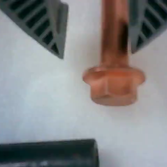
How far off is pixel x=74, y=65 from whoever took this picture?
14.4 centimeters
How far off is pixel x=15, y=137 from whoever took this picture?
15.2 centimeters
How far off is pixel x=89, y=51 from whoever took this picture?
14.4 centimeters
